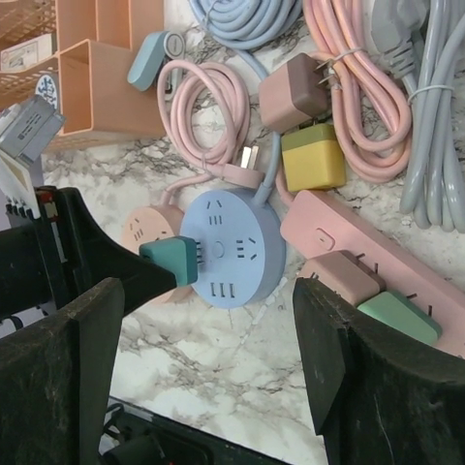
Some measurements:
**Question:** Is 65 mm of forward travel enough to carry the fingertips beyond the point where they line up with the square teal plug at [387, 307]?
A. No B. Yes
**Answer:** B

**Question:** Going sideways, which direction moves the gripper toward the square teal plug: right or left?
A. right B. left
**Answer:** A

**Question:** Does the pink power strip have to be shifted right or left in the frame to come in line with the gripper?
A. left B. right
**Answer:** A

**Question:** In the frame, which way do you look from the square teal plug to find the pink power strip: down or up?
A. down B. up
**Answer:** B

